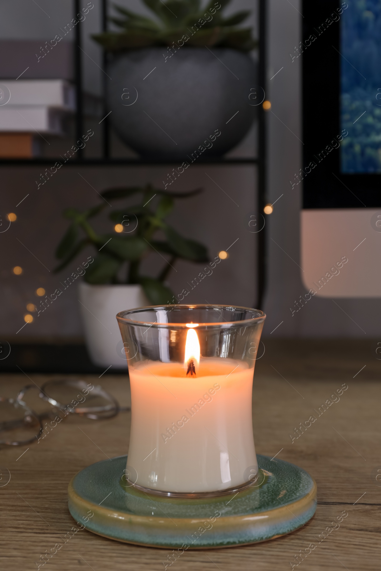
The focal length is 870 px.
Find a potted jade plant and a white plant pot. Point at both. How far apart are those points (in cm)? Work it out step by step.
Potted jade plant: pixel (122, 263), depth ≈ 83.3 cm
White plant pot: pixel (105, 320), depth ≈ 82.9 cm
Gap across the image ≈ 5.7 cm
Depth gap = 83.3 - 82.9 = 0.4 cm
Total distance = √(gap across the image² + depth gap²) = √(5.7² + 0.4²) = 5.7 cm
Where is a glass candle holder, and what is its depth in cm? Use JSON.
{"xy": [192, 397], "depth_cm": 48.3}
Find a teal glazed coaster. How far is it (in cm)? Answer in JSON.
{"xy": [193, 515], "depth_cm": 46.0}
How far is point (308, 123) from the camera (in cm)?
75.3
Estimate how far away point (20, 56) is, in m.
0.83
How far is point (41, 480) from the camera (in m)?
0.55
